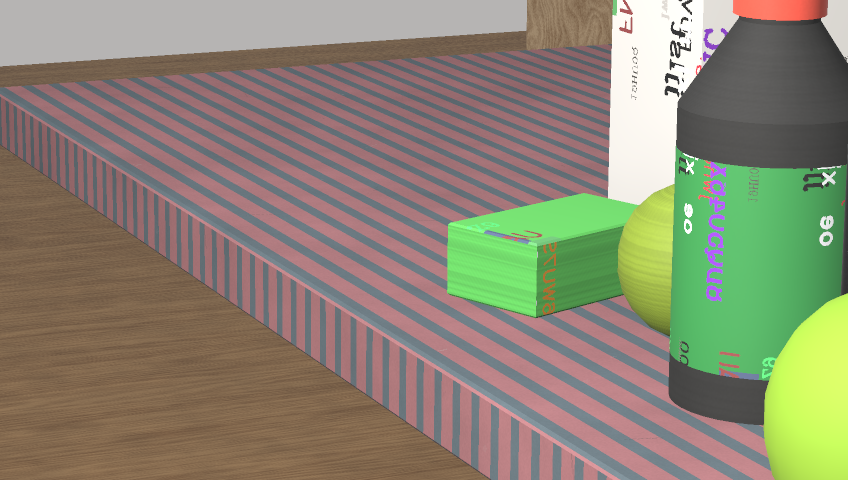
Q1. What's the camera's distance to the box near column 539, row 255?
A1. 96.0 centimetres

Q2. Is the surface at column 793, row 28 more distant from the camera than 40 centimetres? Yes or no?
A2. yes

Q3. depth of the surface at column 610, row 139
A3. 107.4 centimetres

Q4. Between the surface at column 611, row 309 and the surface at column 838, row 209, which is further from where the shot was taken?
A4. the surface at column 611, row 309

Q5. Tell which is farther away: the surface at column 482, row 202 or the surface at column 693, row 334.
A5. the surface at column 482, row 202

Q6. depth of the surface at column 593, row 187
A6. 117.8 centimetres

